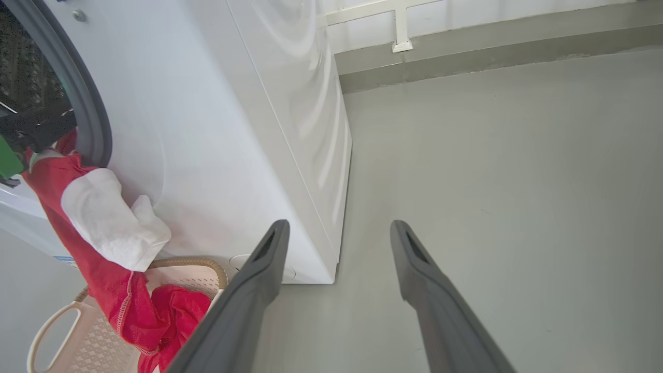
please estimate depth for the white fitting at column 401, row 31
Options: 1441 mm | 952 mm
952 mm
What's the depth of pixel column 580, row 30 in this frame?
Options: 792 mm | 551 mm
792 mm
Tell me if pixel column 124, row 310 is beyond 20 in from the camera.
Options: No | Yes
No
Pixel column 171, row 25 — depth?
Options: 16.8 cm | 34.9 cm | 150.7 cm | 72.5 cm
16.8 cm
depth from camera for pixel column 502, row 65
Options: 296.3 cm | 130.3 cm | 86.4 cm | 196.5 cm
86.4 cm
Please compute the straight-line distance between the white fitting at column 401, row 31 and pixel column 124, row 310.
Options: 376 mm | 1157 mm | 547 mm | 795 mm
1157 mm
